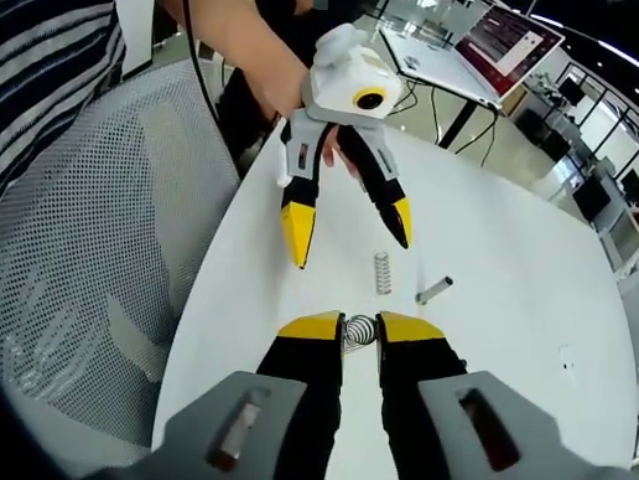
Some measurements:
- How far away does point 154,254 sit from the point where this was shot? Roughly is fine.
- Approximately 9 inches.
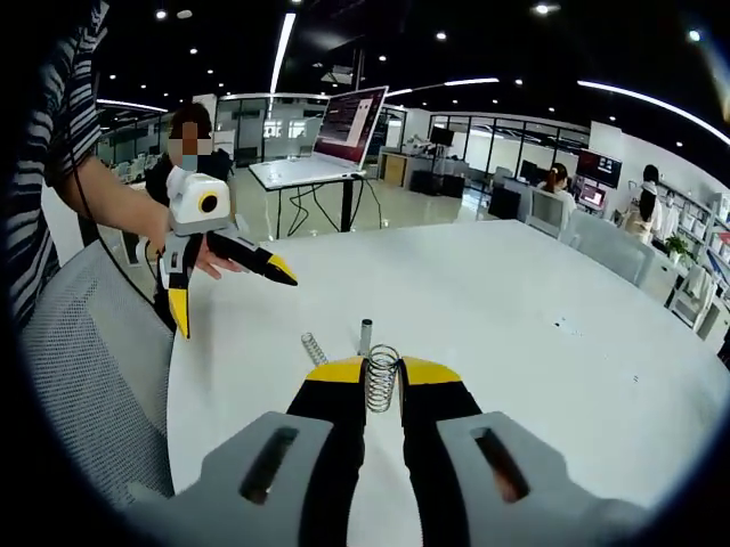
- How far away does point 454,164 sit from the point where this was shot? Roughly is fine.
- Approximately 189 inches.
